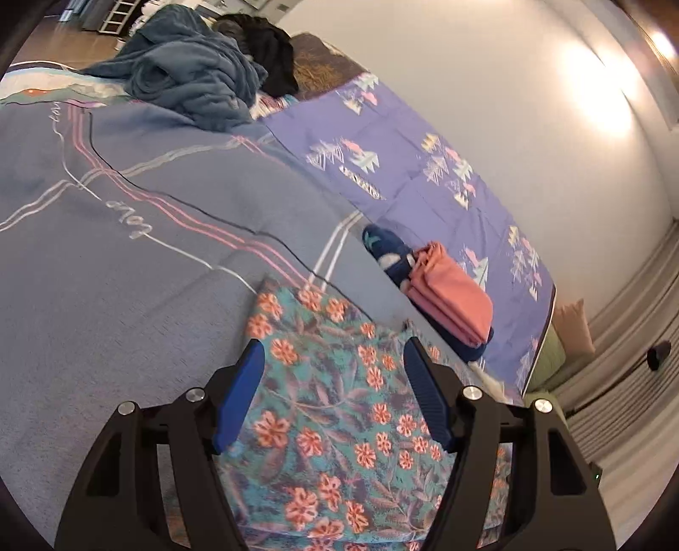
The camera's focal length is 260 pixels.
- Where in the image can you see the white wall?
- (488, 85)
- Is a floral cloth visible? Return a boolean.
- True
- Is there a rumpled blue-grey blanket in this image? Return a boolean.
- True
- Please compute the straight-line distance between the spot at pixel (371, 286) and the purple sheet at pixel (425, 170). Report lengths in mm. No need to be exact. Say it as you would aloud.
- Eight hundred thirteen millimetres
